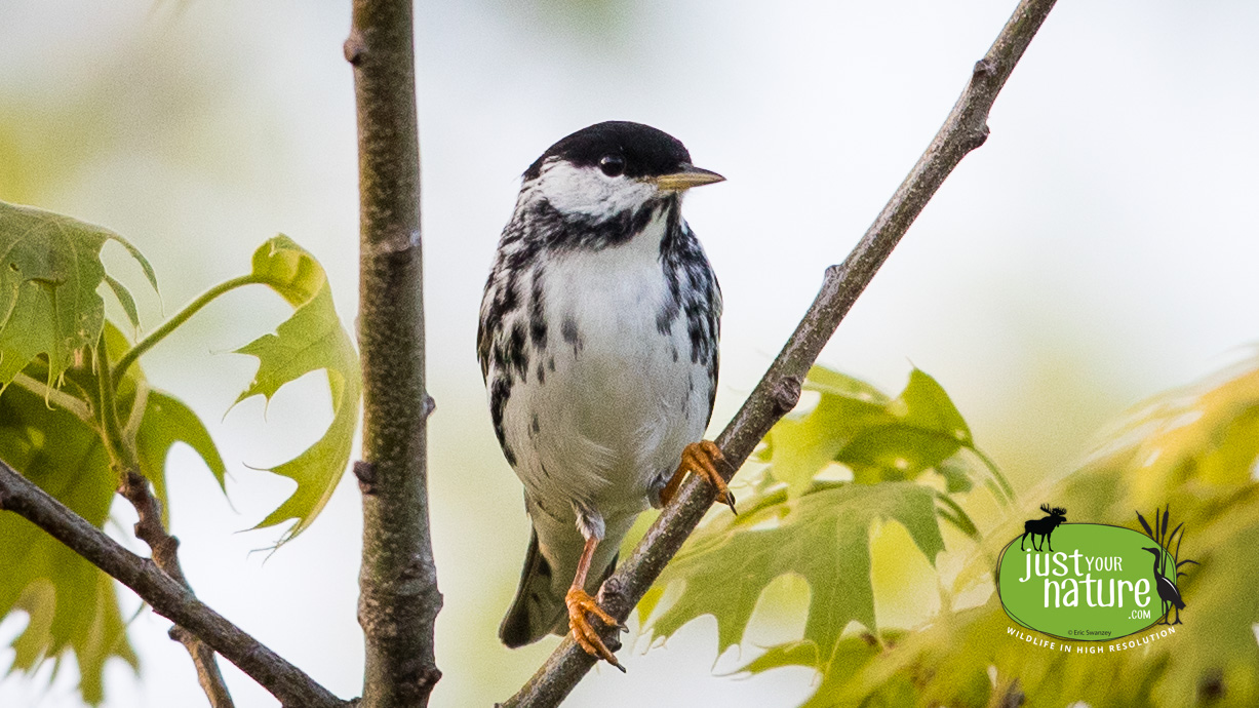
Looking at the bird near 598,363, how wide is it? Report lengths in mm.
44 mm, roughly.

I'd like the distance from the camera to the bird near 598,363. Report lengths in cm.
Its depth is about 32.4 cm.

